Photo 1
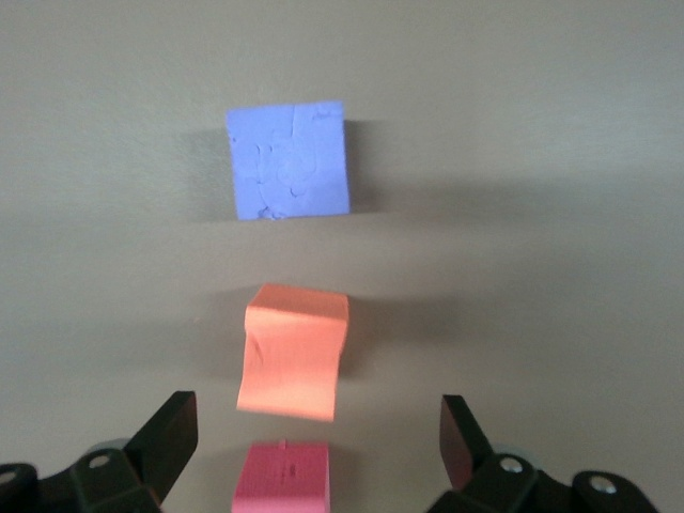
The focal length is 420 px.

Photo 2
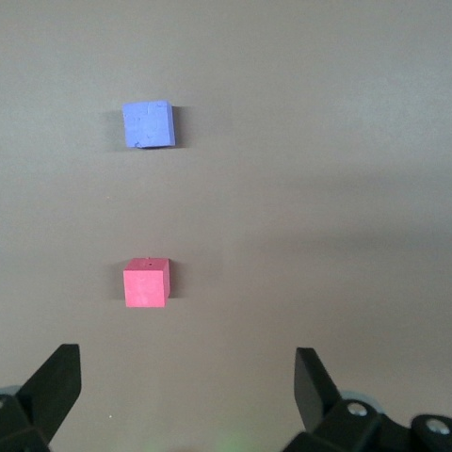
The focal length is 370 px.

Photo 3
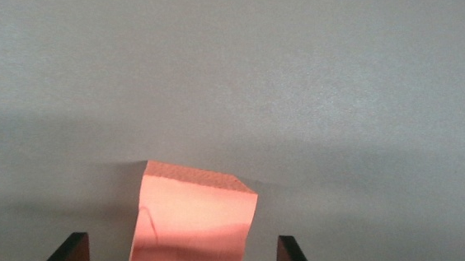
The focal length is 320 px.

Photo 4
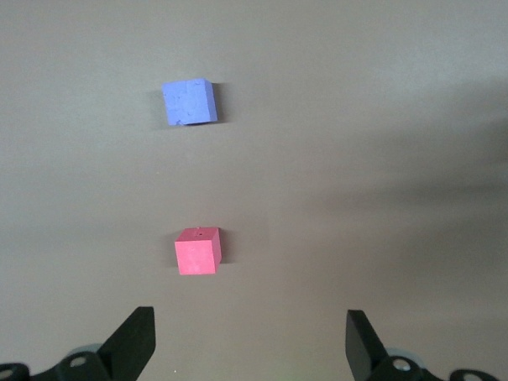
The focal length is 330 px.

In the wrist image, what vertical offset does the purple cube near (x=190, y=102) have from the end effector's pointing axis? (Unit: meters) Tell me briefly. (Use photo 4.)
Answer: About 0.180 metres up.
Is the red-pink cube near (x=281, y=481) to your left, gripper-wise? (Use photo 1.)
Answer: Yes.
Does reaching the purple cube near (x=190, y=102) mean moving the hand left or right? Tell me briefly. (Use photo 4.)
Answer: Pretty sure it's left.
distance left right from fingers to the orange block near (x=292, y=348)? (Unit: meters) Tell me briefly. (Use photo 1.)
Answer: Roughly 0.021 metres left.
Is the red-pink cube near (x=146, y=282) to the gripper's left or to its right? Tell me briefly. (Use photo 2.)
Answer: Left, that's it.
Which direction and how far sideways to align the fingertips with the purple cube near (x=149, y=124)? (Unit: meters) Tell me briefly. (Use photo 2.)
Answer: Approximately 0.074 metres left.
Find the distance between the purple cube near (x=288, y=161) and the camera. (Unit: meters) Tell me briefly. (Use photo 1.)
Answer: Close to 0.221 metres.
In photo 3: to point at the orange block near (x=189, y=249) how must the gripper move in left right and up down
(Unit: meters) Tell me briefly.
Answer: That's 0.003 metres right and 0.006 metres up.
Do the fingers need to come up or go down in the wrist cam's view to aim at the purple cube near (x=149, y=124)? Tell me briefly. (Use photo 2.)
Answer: The gripper should go up.
